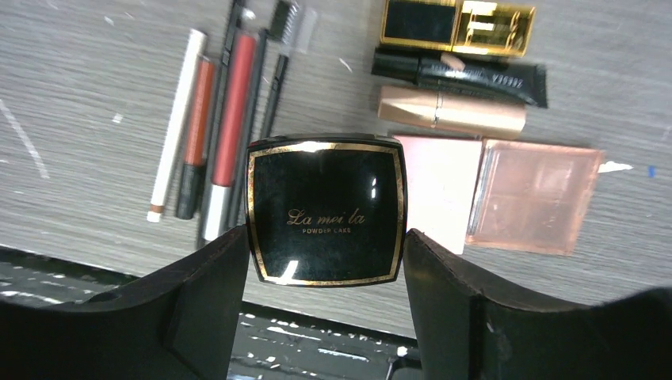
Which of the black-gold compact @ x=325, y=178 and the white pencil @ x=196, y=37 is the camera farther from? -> The white pencil is the farther one.
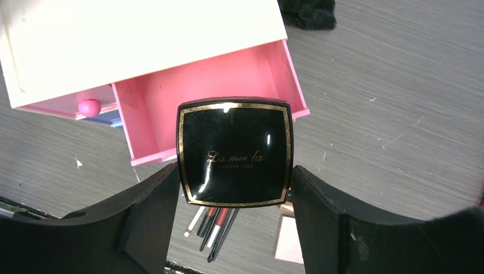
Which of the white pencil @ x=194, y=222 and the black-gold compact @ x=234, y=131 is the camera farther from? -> The white pencil is the farther one.
